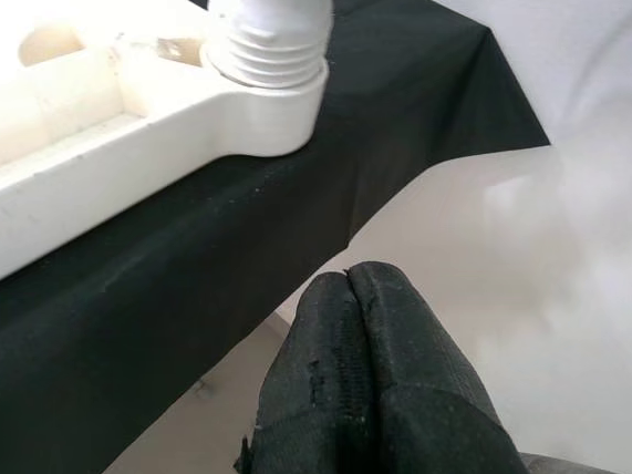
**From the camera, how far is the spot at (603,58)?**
330 millimetres.

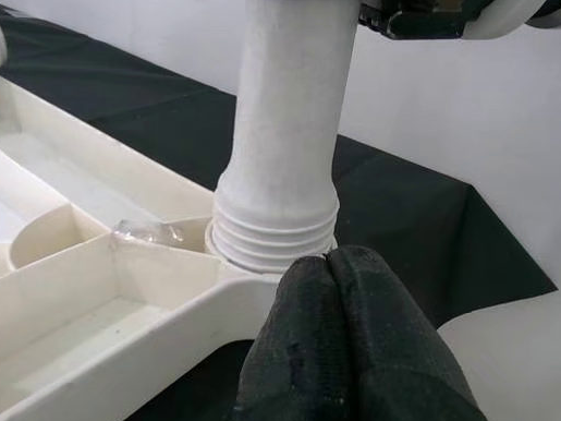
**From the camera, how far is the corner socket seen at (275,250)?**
172 millimetres.

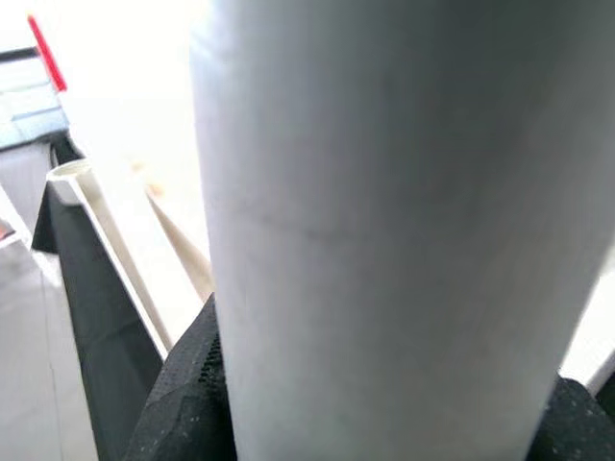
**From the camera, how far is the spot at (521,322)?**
52 millimetres.

